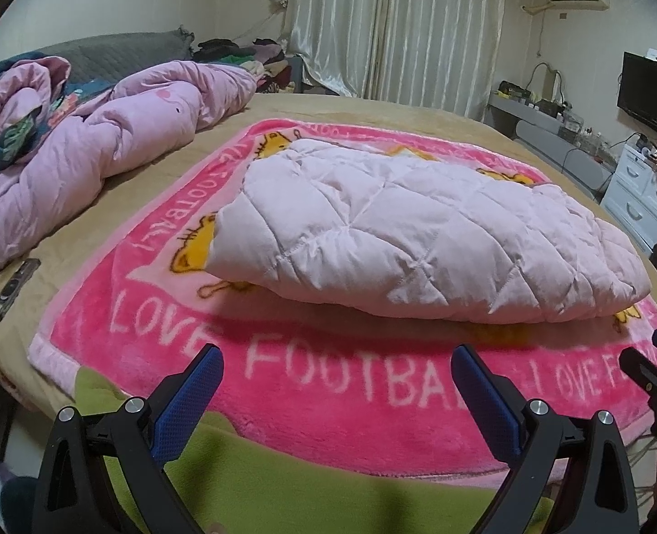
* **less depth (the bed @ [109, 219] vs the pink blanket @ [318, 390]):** the pink blanket
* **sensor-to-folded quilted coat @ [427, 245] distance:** 21.1cm
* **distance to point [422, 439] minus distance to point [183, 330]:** -4.5cm
